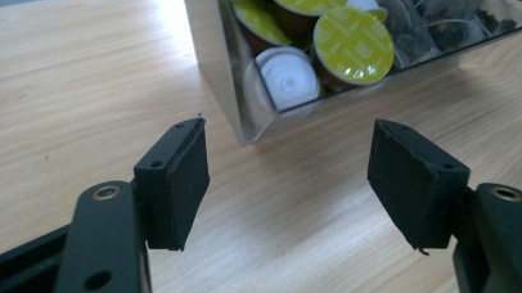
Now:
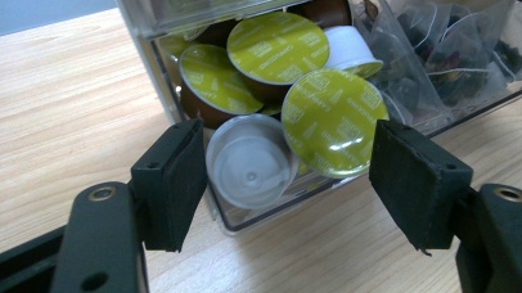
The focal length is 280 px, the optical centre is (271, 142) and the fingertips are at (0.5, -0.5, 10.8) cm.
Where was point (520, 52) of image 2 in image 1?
[495, 16]
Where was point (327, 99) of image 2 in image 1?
[348, 27]
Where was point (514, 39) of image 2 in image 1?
[491, 6]
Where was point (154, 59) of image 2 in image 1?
out of view
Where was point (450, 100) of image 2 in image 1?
[439, 48]
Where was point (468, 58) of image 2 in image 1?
[454, 13]
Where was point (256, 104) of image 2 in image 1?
[287, 40]
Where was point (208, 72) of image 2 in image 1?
[252, 10]
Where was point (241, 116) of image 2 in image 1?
[276, 47]
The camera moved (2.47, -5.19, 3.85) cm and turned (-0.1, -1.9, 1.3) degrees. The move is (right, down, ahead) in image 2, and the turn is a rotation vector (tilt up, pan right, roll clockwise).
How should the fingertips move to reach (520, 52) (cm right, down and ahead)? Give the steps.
Same point in image 1: (495, 16)
Lens distortion: small
Corrected for the turn = (495, 16) rotated by (0.1, 1.9, -1.3) degrees = (508, 7)
Disparity in y = 7 - 52 = -45 px
Pixels from centre = 7 - 142 = -135 px
Depth = (focal length × move down - pixels from centre × move ahead) / disparity = (280 × (-5.19) - (-135) × 3.85) / (-45) = (-1453.2 - (-519.75)) / (-45) = -933.45 / (-45) = 20.7 cm
Right of the camera ≈ 18.6 cm
Down from the camera ≈ -6.8 cm
Offset = (right, down, depth) - fingertips = (18.6, -6.8, 20.7) - (0.5, -0.5, 10.8) = (18.1, -6.3, 9.9) cm
Between the fingers? no
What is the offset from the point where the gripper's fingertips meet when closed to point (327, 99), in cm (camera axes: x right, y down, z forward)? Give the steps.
Same point in image 1: (348, 27)
Lens distortion: small
Corrected for the turn = (348, 27) rotated by (0.1, 1.9, -1.3) degrees = (355, 23)
Disparity in y = 23 - 99 = -76 px
Pixels from centre = 23 - 142 = -119 px
Depth = (focal length × move down - pixels from centre × move ahead) / disparity = (280 × (-5.19) - (-119) × 3.85) / (-76) = (-1453.2 - (-458.15)) / (-76) = -995.05 / (-76) = 13.1 cm
Right of the camera = (x - centre x) × depth / focal length = (327 - 271) × 13.1 / 280 = 2.6 cm
Down from the camera = (y - centre y) × depth / focal length = (99 - 142) × 13.1 / 280 = -2.0 cm
Offset = (right, down, depth) - fingertips = (2.6, -2.0, 13.1) - (0.5, -0.5, 10.8) = (2.1, -1.5, 2.3) cm
Between the fingers? no
